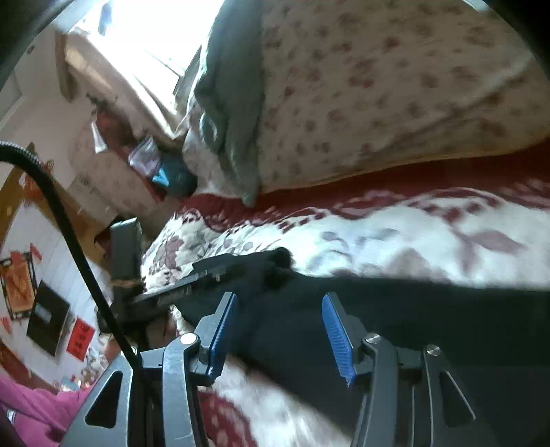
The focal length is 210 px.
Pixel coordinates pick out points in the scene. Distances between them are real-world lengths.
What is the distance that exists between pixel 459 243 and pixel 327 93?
0.352 m

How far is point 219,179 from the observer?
0.746 metres

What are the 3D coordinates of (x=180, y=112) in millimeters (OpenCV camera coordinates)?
(-520, -709, 894)

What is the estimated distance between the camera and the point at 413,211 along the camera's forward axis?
21.1 cm

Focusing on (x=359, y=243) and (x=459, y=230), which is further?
(x=359, y=243)

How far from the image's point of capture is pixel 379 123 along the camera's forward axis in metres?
0.280

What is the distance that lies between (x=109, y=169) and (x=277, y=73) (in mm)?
1593

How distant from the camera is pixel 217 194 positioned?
75.2 centimetres

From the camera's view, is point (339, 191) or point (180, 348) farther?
point (339, 191)

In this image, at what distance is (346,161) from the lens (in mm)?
368

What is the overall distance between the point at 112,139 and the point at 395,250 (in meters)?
1.544

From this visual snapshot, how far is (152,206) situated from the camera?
1.468 metres

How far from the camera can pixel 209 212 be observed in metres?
0.715

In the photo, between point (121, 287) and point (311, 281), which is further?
point (311, 281)

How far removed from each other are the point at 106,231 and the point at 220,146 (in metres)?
1.405

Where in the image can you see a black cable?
[69, 240]

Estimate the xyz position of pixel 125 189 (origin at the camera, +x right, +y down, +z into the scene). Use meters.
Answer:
(-1.228, -0.445, 1.361)

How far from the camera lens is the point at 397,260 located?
181 mm
